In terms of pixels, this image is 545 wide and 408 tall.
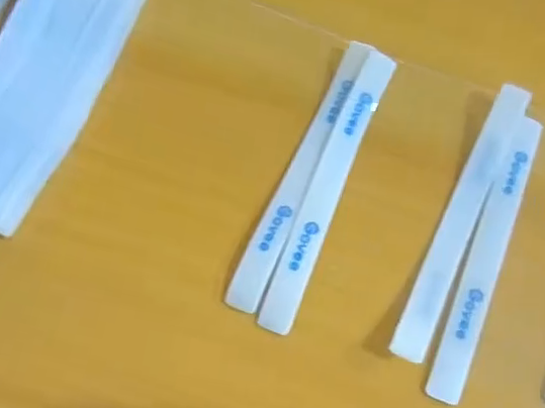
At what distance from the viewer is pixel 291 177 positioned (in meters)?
0.240

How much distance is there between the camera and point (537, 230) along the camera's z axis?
232mm

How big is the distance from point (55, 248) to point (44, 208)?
0.017 metres

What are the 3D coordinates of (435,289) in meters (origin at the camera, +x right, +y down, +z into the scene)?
(0.060, 0.032, 0.223)

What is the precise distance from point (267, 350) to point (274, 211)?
0.052 metres

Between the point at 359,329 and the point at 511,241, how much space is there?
0.069 m

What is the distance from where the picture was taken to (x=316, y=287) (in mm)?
225

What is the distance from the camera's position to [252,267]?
0.226 m

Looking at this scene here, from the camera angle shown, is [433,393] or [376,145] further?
[376,145]

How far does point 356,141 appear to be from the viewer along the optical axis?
245 millimetres

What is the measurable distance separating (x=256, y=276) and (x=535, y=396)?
0.357 feet

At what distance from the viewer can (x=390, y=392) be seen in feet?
0.706

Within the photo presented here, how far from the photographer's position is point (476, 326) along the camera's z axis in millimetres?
219

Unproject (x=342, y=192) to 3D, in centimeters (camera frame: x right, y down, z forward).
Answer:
(2.7, -0.5, 23.7)

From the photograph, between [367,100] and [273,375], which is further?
[367,100]

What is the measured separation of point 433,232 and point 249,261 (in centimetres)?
7.1

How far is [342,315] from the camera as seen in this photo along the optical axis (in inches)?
8.81

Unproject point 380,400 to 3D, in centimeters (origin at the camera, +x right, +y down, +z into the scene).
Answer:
(3.8, 6.9, 21.5)

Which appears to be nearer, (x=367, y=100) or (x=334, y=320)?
(x=334, y=320)

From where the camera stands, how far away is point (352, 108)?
0.815 ft
